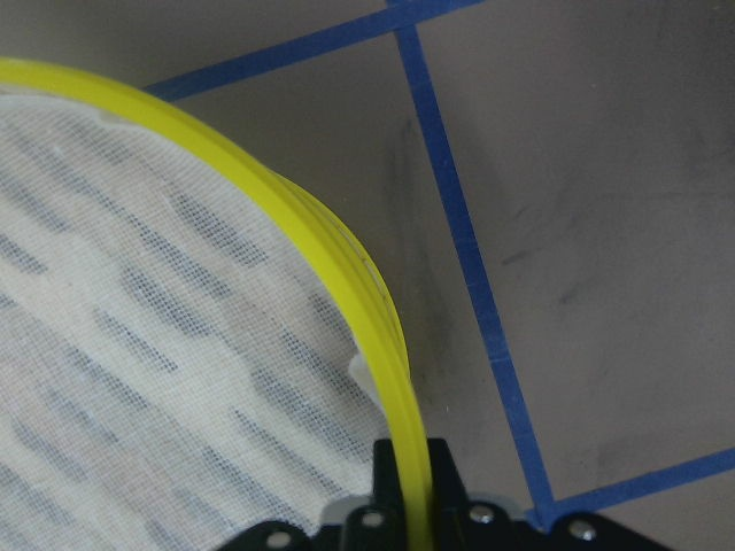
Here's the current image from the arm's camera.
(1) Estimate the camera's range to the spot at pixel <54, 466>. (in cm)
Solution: 17.3 cm.
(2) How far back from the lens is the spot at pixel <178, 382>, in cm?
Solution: 16.9 cm.
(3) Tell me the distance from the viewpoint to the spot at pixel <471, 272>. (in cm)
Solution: 24.2 cm.
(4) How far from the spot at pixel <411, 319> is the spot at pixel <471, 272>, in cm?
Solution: 3.5 cm.
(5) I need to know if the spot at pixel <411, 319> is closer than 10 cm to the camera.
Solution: Nope.
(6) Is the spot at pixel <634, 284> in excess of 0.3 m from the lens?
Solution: Nope.
